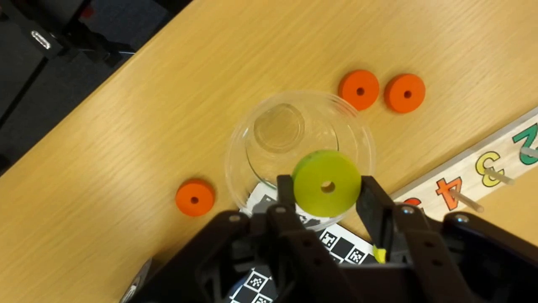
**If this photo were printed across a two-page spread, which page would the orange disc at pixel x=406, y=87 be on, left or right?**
right

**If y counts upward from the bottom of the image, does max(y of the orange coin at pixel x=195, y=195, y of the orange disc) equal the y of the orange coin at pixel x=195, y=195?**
no

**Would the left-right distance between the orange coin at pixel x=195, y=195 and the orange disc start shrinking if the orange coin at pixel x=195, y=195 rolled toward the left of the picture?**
no

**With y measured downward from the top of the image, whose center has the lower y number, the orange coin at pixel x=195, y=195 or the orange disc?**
the orange disc

